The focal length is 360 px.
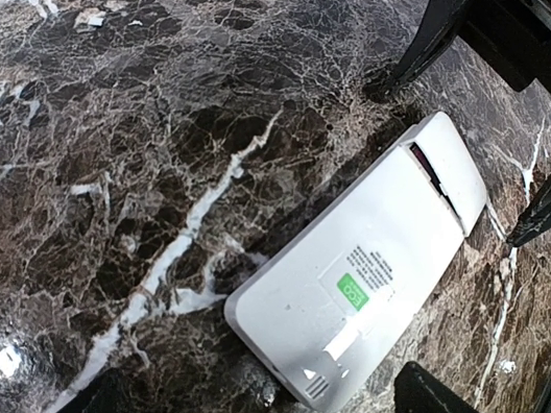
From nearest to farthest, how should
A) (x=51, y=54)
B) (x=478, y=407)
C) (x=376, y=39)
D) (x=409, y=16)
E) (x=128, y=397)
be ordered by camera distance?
(x=128, y=397), (x=51, y=54), (x=478, y=407), (x=376, y=39), (x=409, y=16)

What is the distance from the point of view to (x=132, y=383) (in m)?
0.10

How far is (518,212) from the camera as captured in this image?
202mm

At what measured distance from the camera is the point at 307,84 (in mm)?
162

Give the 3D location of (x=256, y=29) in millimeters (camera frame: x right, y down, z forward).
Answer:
(-9, -87, 161)

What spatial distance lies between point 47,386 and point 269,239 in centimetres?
9.7

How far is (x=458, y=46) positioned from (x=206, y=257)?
0.24 metres

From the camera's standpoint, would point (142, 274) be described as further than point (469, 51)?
No

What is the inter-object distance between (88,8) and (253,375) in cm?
17.1

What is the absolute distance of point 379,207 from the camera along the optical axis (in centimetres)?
13.5

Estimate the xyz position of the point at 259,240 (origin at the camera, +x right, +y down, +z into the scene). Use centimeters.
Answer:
(-0.6, 1.3, 13.2)

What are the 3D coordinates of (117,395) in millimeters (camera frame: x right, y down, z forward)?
(-44, 55, 86)

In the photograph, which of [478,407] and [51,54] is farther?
[478,407]

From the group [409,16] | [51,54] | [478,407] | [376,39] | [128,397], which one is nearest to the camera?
[128,397]

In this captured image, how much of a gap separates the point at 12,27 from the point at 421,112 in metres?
0.21

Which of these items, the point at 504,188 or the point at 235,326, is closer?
the point at 235,326

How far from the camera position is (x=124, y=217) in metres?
0.12

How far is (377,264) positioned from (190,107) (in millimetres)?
94

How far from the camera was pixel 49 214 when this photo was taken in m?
0.11

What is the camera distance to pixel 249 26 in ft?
0.53

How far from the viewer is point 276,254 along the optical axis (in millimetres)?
124

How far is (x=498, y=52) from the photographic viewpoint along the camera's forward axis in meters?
0.16

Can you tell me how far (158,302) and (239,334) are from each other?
2.9cm
